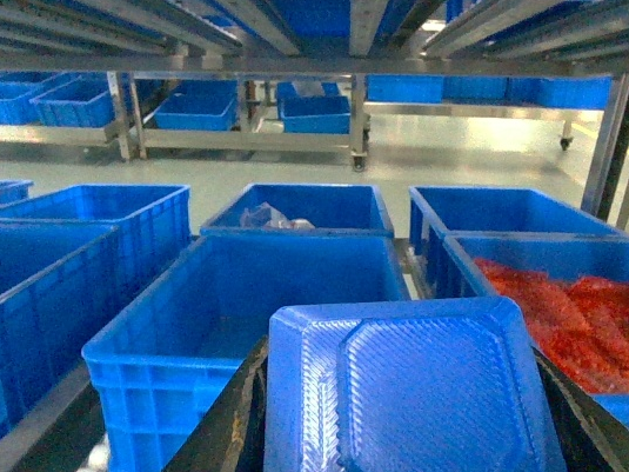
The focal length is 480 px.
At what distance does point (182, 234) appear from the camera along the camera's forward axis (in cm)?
122.9

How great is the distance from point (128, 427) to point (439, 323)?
0.449 meters

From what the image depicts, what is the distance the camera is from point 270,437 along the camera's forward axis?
70 millimetres

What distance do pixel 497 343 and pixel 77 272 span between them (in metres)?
0.754

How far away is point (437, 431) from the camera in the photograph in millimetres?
63

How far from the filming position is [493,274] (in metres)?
0.761

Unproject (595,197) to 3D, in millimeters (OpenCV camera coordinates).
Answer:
(645, -90, 1049)

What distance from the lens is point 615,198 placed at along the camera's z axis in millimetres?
1049

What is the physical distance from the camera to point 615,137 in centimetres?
98.9

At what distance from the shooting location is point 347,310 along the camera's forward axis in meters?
0.074

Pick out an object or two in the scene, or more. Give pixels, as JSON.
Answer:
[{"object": "empty blue bin", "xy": [245, 319]}]

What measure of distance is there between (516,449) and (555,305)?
28.05 inches

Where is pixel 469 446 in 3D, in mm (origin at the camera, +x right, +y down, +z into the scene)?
(21, 29, 63)

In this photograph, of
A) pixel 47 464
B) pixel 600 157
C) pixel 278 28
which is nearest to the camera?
pixel 47 464

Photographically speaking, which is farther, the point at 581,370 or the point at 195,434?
the point at 581,370

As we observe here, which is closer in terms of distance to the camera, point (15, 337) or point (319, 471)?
point (319, 471)

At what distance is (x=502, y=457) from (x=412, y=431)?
1.3cm

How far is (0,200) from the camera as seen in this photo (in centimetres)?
117.8
